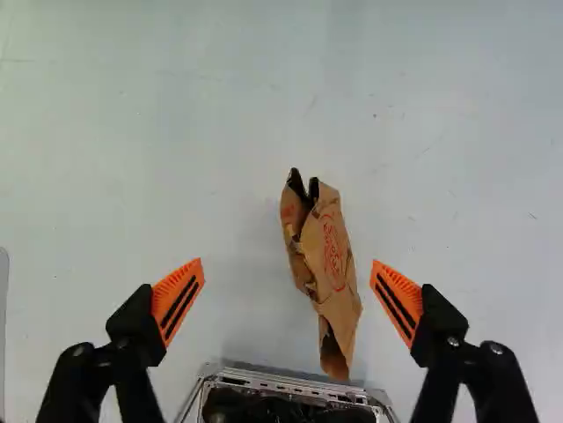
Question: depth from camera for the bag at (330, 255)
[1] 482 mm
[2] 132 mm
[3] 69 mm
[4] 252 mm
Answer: 1

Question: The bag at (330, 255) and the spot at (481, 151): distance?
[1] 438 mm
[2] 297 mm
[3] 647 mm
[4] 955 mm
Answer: 3

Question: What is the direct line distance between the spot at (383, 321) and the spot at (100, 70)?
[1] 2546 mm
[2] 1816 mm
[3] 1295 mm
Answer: 3

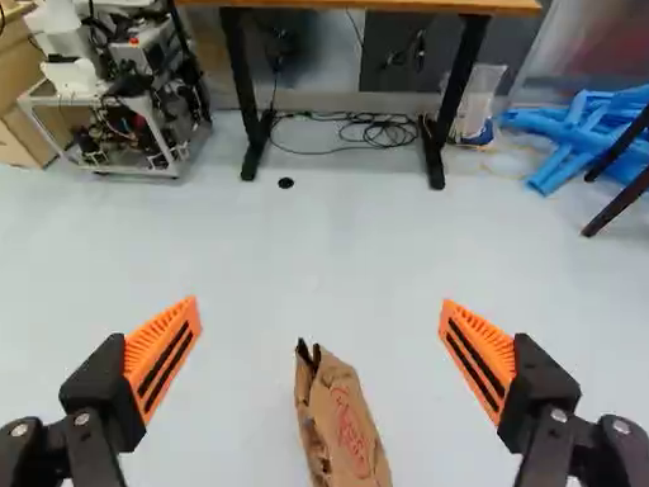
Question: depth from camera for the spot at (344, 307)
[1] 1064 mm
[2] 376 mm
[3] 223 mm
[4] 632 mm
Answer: 1

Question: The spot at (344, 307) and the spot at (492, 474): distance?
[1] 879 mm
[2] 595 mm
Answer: 2

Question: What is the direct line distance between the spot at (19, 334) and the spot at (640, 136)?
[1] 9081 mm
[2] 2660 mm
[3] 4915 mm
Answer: 2

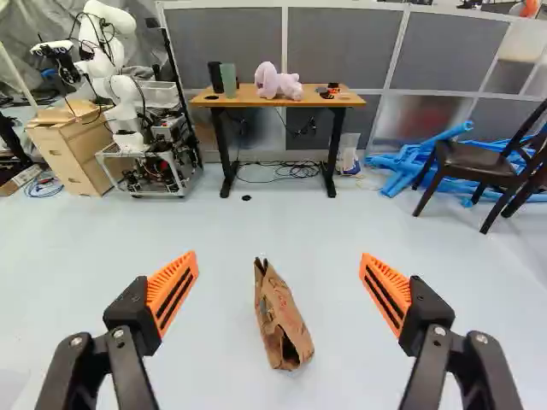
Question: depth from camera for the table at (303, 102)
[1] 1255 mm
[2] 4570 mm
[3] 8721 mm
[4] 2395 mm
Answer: 1

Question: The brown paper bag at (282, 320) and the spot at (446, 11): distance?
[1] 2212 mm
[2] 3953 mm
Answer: 1

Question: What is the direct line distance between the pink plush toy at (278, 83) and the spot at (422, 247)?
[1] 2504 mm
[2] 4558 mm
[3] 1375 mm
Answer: 3

